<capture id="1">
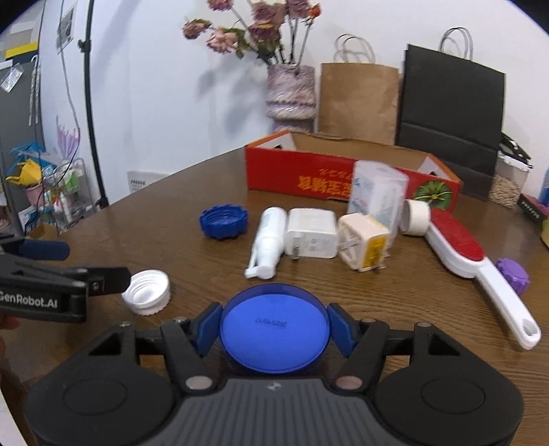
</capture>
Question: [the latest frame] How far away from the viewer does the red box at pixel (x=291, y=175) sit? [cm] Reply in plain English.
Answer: The red box at pixel (x=291, y=175) sits 36.6 cm from the camera.

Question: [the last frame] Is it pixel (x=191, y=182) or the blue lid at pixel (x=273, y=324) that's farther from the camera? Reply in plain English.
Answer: Between the blue lid at pixel (x=273, y=324) and pixel (x=191, y=182), the one that lies farther from the camera is pixel (x=191, y=182).

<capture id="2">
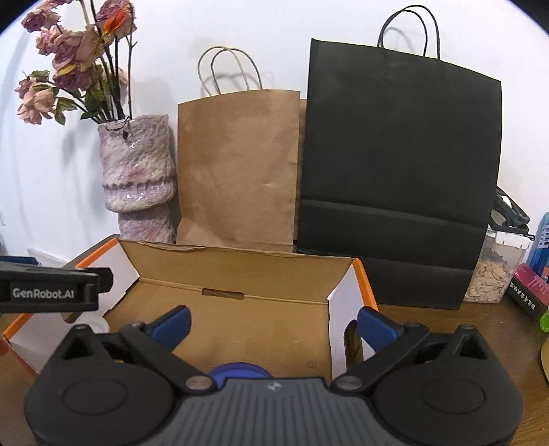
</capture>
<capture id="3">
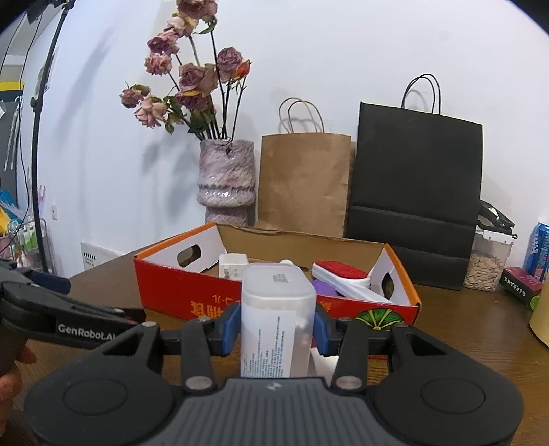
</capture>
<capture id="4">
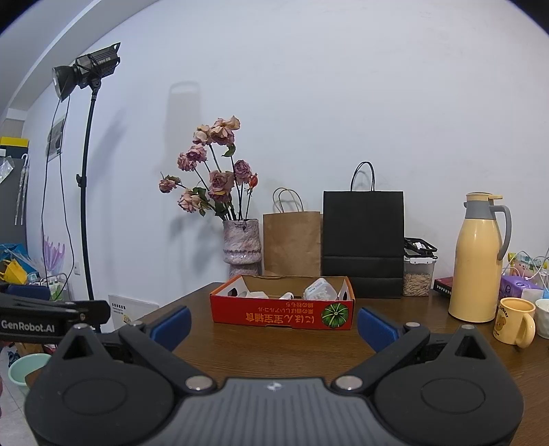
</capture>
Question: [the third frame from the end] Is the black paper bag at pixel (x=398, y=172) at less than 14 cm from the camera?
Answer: no

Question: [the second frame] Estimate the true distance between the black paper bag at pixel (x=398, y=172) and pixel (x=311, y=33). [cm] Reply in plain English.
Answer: The estimated distance from pixel (x=311, y=33) to the black paper bag at pixel (x=398, y=172) is 25.9 cm.

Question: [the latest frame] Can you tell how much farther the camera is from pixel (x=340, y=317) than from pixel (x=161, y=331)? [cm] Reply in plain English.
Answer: Pixel (x=340, y=317) sits deeper in the scene than pixel (x=161, y=331), by 43.2 cm.

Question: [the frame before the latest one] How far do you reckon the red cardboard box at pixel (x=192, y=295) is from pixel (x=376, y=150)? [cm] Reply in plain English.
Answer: The 3D distance between the red cardboard box at pixel (x=192, y=295) and pixel (x=376, y=150) comes to 38.3 cm.

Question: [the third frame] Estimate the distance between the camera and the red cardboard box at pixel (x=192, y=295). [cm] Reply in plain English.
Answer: Looking through the camera, the red cardboard box at pixel (x=192, y=295) is about 27.0 cm away.

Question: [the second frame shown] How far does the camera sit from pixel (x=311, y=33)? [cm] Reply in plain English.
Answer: The distance between the camera and pixel (x=311, y=33) comes out to 28.7 cm.

